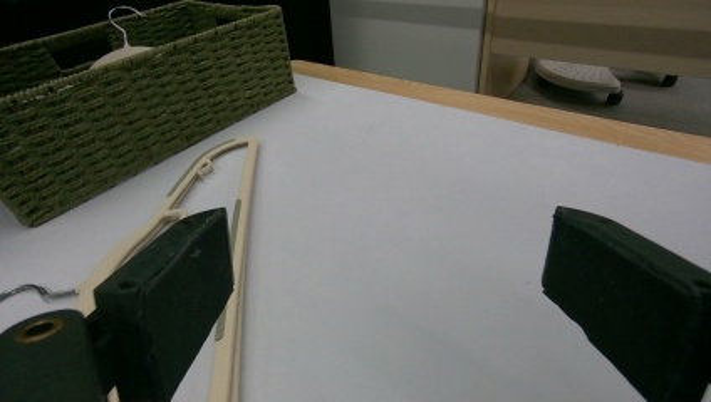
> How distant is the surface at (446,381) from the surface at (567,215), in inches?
Approx. 6.2 in.
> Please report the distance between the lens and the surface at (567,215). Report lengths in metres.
Approx. 0.090 m.
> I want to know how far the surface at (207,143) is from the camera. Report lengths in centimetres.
Approx. 47.0 cm.
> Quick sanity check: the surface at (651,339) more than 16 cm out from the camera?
No.
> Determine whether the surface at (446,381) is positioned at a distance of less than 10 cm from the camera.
No.
